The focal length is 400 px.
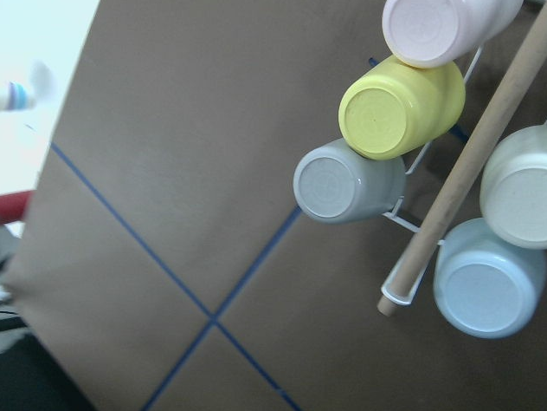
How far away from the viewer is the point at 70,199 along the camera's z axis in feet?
2.252

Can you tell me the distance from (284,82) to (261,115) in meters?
0.047

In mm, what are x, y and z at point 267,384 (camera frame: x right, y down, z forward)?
(-9, 251, 564)

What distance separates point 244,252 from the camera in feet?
1.758

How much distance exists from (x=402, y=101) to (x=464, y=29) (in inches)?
2.05

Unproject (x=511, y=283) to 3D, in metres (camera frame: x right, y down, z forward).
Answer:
(0.143, 0.047, 0.242)

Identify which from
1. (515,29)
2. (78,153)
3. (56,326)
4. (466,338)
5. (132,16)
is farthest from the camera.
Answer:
(56,326)

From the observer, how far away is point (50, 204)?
0.715m

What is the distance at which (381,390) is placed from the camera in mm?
482

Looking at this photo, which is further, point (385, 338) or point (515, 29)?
point (385, 338)

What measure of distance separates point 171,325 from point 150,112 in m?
0.326

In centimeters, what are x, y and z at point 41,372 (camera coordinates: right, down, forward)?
(-48.2, 34.6, 83.0)

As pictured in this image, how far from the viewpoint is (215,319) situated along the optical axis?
1.920 feet

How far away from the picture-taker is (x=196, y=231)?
56.8 cm

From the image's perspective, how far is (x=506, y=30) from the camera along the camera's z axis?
13.93 inches

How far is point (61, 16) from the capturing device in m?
0.735

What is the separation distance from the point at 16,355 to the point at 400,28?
3.109ft

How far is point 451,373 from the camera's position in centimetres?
43.8

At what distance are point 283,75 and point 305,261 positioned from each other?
22.1cm

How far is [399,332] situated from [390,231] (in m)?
0.118

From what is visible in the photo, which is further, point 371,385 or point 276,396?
point 276,396

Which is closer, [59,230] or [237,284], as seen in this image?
[237,284]

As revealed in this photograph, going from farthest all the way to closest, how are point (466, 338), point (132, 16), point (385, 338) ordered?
1. point (132, 16)
2. point (385, 338)
3. point (466, 338)
